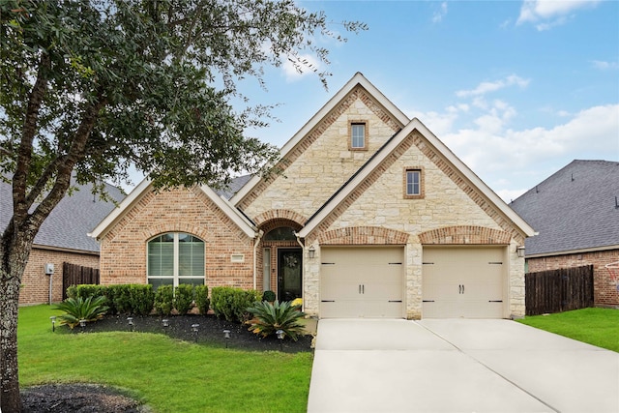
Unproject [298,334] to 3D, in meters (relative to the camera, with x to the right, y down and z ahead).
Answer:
(-0.27, 3.08, 9.97)

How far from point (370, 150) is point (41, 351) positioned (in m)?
11.5

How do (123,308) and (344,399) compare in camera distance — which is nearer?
(344,399)

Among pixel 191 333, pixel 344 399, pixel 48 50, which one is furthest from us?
pixel 191 333

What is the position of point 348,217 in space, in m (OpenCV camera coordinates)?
(1.24, 0.34, 13.06)

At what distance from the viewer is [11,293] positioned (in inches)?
208

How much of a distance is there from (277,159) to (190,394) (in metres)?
4.13

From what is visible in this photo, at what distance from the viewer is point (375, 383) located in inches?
256

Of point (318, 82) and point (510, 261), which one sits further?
point (510, 261)

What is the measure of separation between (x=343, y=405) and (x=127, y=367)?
4.16 metres

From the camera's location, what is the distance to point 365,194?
1305cm

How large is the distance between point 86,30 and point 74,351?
6622mm

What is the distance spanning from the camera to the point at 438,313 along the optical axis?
13.2 m

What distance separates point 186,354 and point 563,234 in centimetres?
1754

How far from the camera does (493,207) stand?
42.6 ft

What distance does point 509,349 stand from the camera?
8.80 metres

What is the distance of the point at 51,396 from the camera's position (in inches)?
233

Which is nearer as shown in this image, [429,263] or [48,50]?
[48,50]

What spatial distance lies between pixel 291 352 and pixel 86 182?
5.22m

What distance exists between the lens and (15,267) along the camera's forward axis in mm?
5340

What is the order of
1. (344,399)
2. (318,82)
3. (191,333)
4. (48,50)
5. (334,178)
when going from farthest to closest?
1. (334,178)
2. (191,333)
3. (318,82)
4. (344,399)
5. (48,50)

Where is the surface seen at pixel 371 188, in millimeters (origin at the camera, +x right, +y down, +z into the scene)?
(1975, -582, 13086)

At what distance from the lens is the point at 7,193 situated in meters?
19.3
